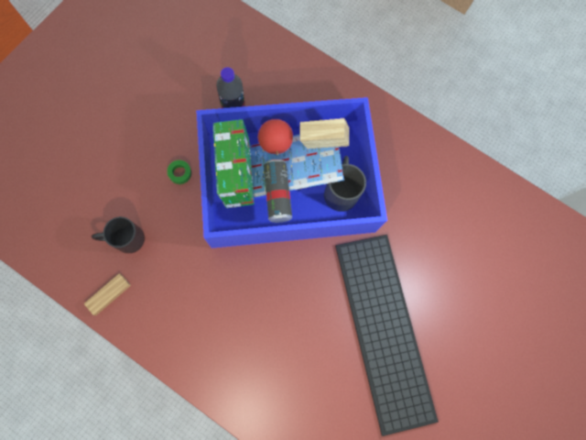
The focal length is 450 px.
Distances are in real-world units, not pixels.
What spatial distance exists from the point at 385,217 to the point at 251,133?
1.346 feet

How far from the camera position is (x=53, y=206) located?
1.09 metres

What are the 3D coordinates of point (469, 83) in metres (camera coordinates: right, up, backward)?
(0.761, 0.587, -1.945)

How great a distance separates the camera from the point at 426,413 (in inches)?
39.10

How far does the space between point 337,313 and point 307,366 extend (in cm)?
13.7

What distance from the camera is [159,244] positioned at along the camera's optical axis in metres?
1.08

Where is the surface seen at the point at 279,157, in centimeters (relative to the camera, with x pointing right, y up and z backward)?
(-3.1, 14.9, -106.9)

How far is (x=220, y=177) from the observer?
0.94 metres

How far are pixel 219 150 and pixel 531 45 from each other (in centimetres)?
172.1

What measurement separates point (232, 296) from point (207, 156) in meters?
0.34

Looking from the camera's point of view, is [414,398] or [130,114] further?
[130,114]

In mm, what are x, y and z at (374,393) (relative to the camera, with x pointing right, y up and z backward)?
(182, -386, -1002)

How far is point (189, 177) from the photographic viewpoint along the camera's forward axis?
1.11 m

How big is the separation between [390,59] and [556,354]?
1371mm

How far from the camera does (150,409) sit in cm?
158.0

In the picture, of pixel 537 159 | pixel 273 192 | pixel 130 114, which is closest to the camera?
pixel 273 192

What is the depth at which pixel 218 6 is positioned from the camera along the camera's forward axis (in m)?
1.24

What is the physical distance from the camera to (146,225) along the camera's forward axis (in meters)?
1.09

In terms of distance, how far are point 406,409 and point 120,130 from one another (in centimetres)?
95.5

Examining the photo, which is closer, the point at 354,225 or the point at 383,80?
the point at 354,225

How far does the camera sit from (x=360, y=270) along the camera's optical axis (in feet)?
3.49

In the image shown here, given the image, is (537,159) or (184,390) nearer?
(184,390)

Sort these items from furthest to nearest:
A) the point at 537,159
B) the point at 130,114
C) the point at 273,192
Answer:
the point at 537,159 > the point at 130,114 > the point at 273,192
